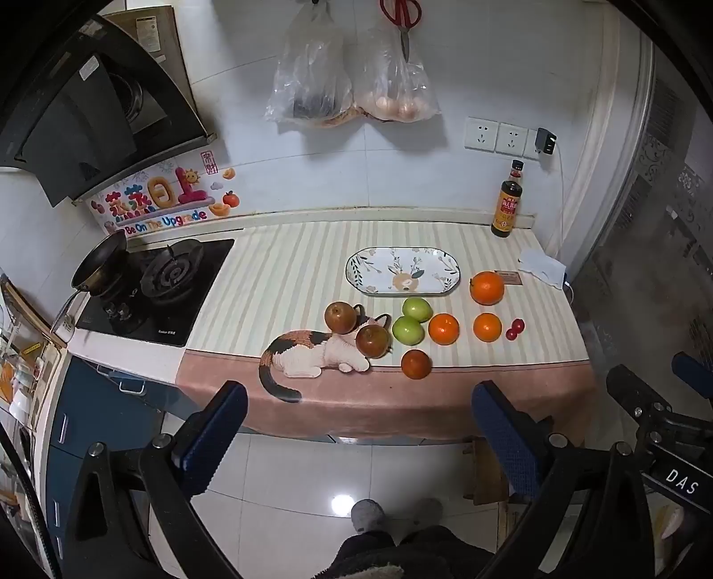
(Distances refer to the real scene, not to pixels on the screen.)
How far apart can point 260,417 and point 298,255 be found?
43.5cm

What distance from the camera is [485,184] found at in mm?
680

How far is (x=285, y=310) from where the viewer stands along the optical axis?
62.3 centimetres

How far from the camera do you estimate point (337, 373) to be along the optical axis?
20.46 inches

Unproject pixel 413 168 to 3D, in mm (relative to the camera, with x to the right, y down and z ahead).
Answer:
(151, -366, 673)

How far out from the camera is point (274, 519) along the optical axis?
894 millimetres

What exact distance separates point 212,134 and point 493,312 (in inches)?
32.67

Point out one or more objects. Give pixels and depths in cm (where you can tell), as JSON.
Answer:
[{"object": "dark red fruit", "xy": [416, 363], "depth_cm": 47.0}, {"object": "small pan", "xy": [100, 263]}, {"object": "oval flowered plate", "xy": [403, 271], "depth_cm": 66.1}, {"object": "gas stove", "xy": [156, 290], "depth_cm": 66.9}]

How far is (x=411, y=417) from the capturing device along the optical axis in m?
0.49

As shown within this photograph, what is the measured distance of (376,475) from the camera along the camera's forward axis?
39.99 inches

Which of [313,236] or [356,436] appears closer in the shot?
[356,436]

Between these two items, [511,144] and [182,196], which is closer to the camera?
[511,144]

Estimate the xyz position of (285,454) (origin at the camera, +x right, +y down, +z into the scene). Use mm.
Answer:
(-333, 697, 1090)

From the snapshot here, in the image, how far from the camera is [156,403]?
746 mm

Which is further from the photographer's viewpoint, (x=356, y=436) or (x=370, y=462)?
(x=370, y=462)

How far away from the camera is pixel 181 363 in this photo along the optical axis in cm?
54.5

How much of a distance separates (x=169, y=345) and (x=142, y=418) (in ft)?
2.81

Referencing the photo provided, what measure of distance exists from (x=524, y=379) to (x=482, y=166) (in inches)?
22.02
